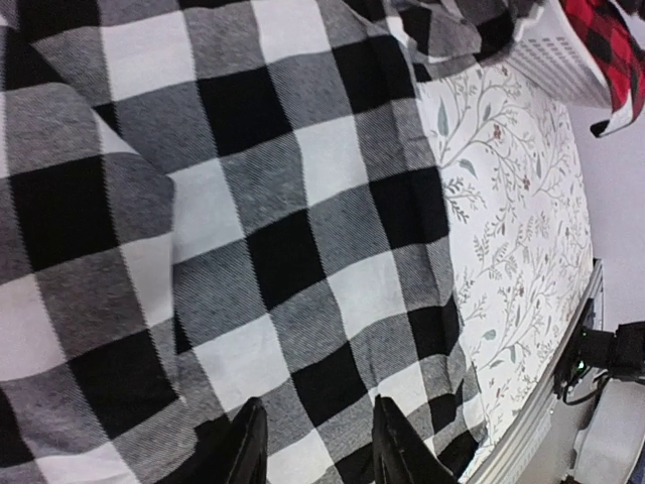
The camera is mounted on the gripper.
- For someone standing in front of the camera and facing it, is the white basket at column 549, row 54 to their right or left?
[A] left
[B] right
- [A]
- Relative to the white basket at column 549, row 54, is the camera's pointing error a rightward one?
[A] yes
[B] no
- [B]
